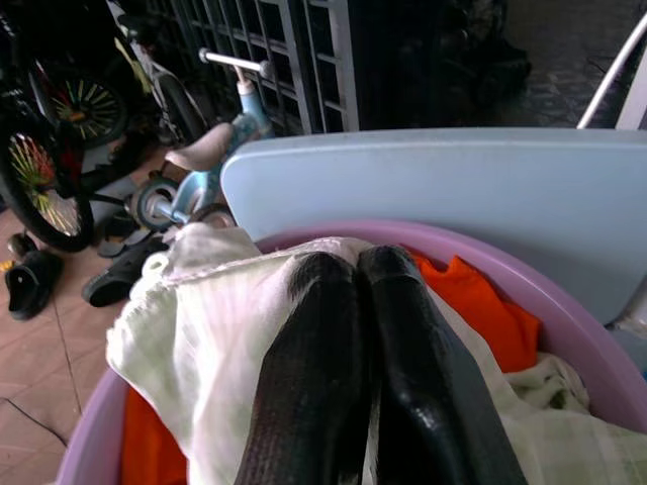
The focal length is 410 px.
What's the distance between pixel (x=283, y=219) and pixel (x=467, y=299) in inches? Number only.

7.0

Pixel (x=283, y=219) is less than 30 in from camera, true? Return a boolean.

true

Which is nearer to us in this shot, pixel (x=470, y=357) or pixel (x=53, y=159)?

pixel (x=470, y=357)

Pixel (x=261, y=101) or pixel (x=112, y=382), which one's closer?

pixel (x=112, y=382)

